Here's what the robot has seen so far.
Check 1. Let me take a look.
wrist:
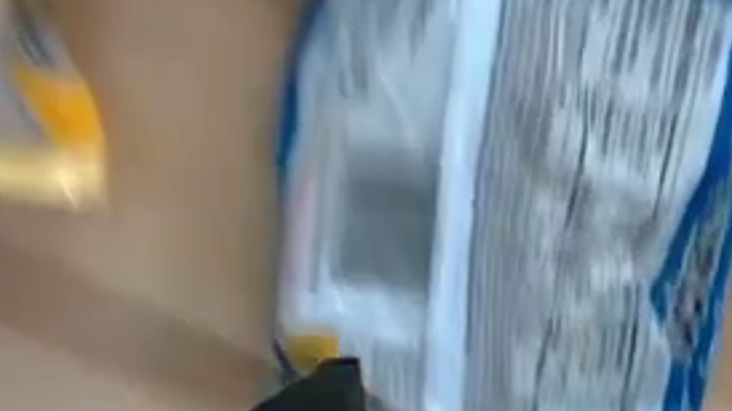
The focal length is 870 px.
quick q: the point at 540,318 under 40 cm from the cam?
yes
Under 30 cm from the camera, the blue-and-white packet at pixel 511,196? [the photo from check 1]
yes
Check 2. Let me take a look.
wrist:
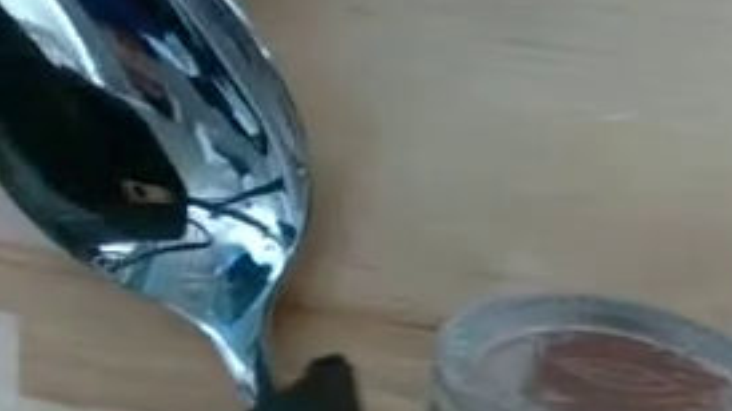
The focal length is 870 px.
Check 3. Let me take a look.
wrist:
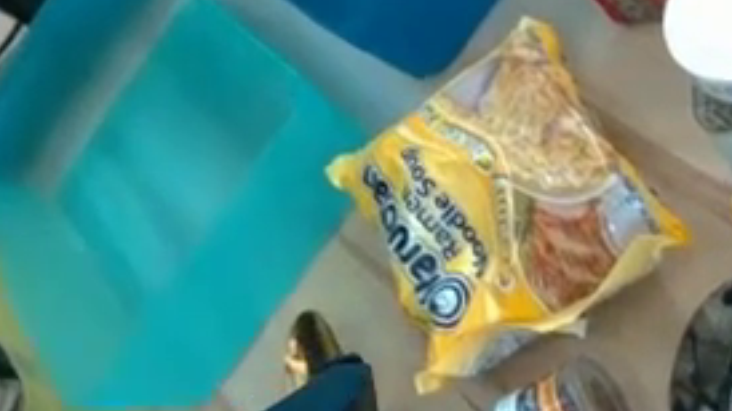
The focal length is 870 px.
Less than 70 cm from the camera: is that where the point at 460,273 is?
yes
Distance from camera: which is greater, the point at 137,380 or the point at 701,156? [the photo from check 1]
The farther one is the point at 137,380.
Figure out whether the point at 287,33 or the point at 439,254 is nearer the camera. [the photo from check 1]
The point at 439,254 is closest.
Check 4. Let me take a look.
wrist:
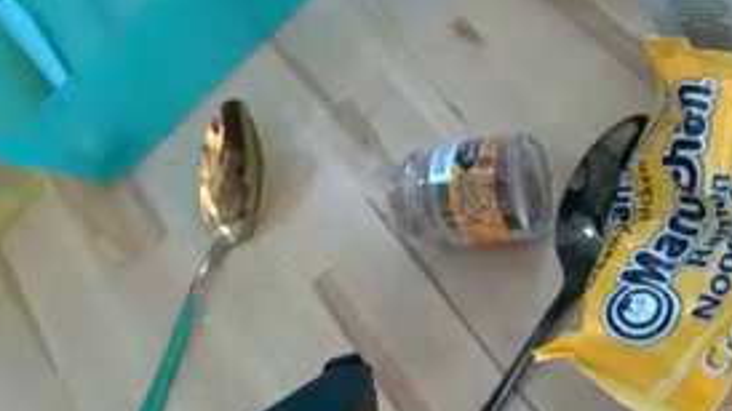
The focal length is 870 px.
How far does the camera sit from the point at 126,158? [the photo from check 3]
58.1 cm, roughly.
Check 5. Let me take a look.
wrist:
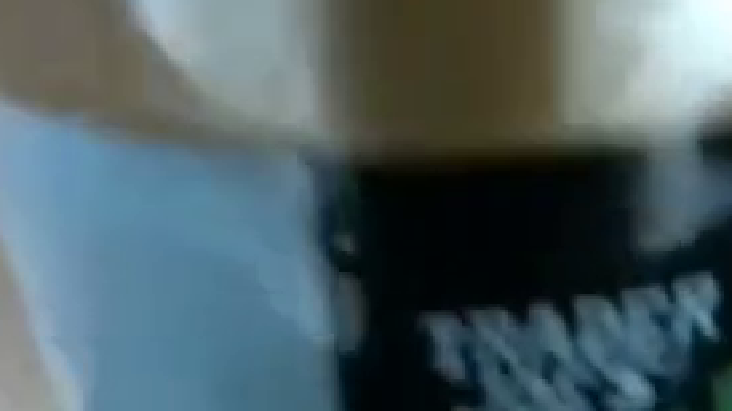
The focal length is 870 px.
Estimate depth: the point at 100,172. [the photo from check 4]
Approximately 46.8 cm.
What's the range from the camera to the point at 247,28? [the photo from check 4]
That's 44.9 cm.
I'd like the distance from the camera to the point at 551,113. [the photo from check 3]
Maybe 33.1 cm.
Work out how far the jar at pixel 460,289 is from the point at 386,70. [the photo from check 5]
Around 2.3 cm, point to point.
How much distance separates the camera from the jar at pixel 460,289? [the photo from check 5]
Depth: 5.4 cm.
